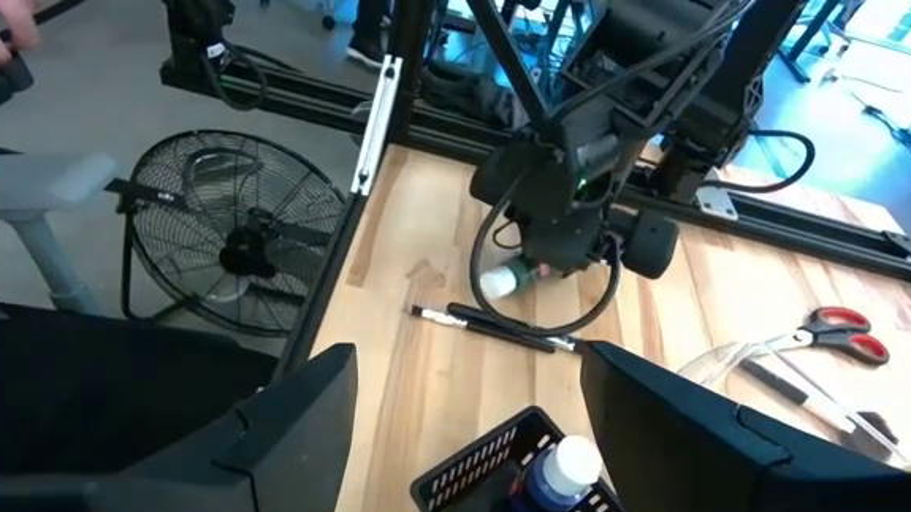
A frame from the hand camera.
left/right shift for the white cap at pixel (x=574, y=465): right 6.5 cm
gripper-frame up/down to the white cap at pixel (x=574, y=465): down 13.6 cm
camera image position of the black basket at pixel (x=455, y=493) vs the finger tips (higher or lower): lower
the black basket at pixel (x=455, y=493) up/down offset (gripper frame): down 19.9 cm
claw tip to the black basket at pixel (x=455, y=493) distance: 26.9 cm
